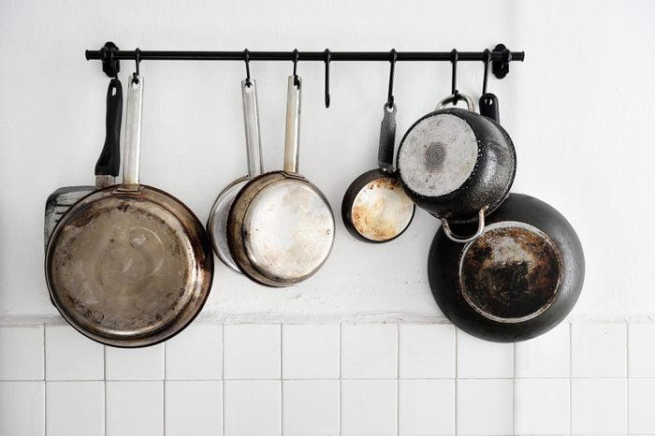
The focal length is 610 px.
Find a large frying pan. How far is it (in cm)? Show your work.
Pixel: (129, 256)
Edges: (125, 346), (135, 75)
Size in the image = sqrt((135 - 125)^2 + (346 - 75)^2) = 271 px
True size: about 44.6 cm
Distance from the camera = focal length * true size / size in the image = 610 * 44.6 / 271 = 100.4 cm
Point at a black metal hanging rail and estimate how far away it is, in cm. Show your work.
Pixel: (325, 57)
Edges: (85, 53), (523, 57)
Size in the image = sqrt((523 - 85)^2 + (57 - 53)^2) = 438 px
True size: about 74.0 cm
Distance from the camera = focal length * true size / size in the image = 610 * 74.0 / 438 = 103.1 cm
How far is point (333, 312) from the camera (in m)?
1.10
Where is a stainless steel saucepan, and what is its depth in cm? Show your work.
Pixel: (282, 216)
Edges: (274, 285), (297, 78)
Size in the image = sqrt((297 - 274)^2 + (285 - 78)^2) = 208 px
True size: about 34.6 cm
Distance from the camera = focal length * true size / size in the image = 610 * 34.6 / 208 = 101.5 cm
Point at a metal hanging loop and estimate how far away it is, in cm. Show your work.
Pixel: (391, 77)
Edges: (389, 109), (393, 49)
Size in the image = sqrt((393 - 389)^2 + (109 - 49)^2) = 60 px
True size: about 10.0 cm
Distance from the camera = focal length * true size / size in the image = 610 * 10.0 / 60 = 101.7 cm
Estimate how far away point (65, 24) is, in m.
1.06
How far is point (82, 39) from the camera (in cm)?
106.5
